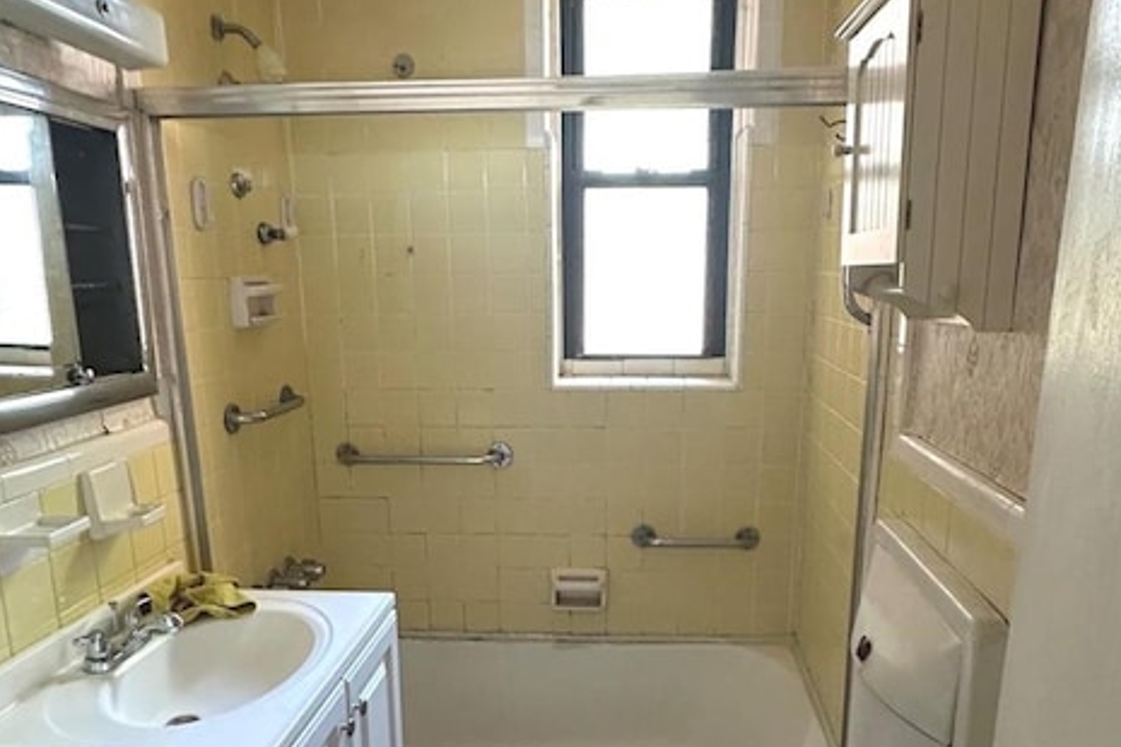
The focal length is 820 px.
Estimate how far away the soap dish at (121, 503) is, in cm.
154.4
